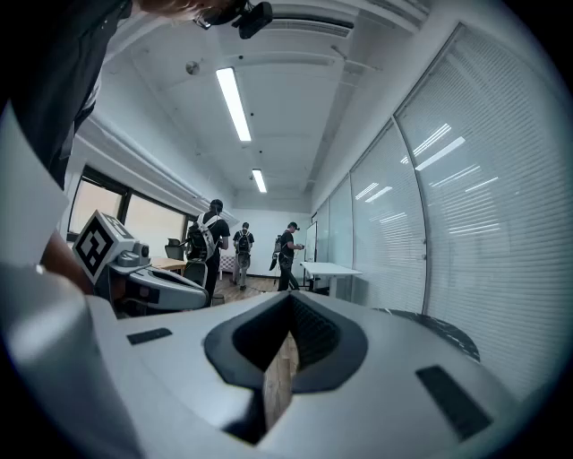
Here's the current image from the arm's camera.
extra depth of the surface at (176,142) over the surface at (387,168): 0.84 m.
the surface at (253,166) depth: 3.70 m.
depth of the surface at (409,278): 0.77 m.
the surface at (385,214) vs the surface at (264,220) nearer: The surface at (385,214).
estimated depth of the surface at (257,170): 3.06 m.
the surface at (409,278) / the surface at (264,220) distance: 4.90 m.
